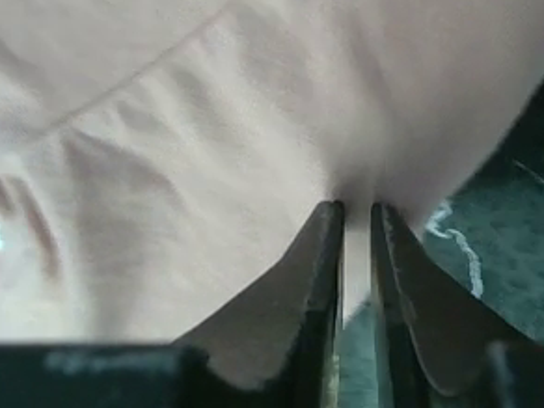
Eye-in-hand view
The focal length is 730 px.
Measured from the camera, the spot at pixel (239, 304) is 9.7 centimeters away.
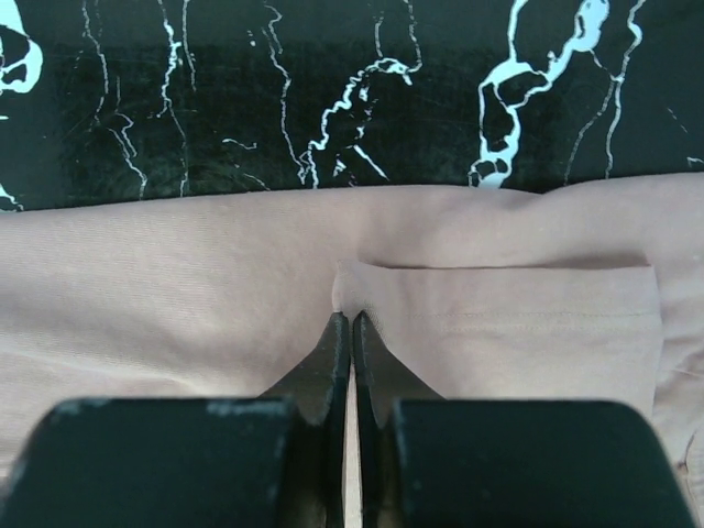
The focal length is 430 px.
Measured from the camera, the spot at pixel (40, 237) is 17.2 centimeters away.
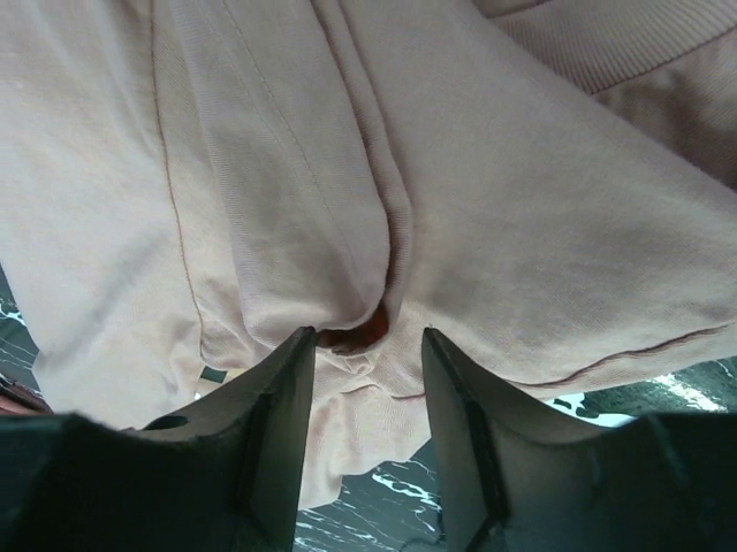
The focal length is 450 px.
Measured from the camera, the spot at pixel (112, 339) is 25.6 centimeters away.
